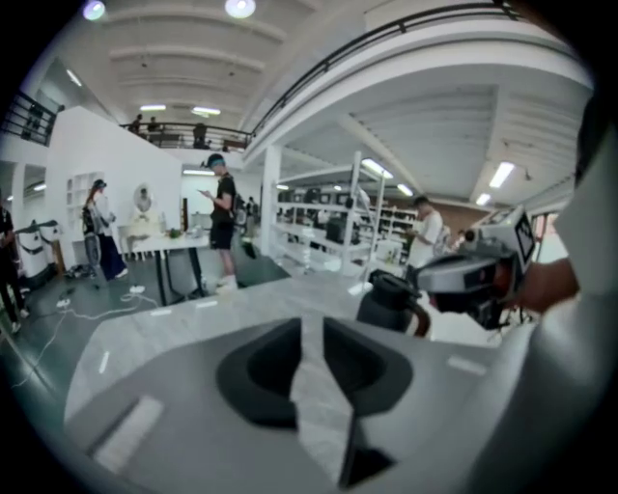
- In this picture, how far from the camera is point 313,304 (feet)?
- Looks like 1.8 ft.
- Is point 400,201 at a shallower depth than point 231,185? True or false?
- false
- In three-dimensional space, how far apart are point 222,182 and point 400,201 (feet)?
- Around 19.5 ft.
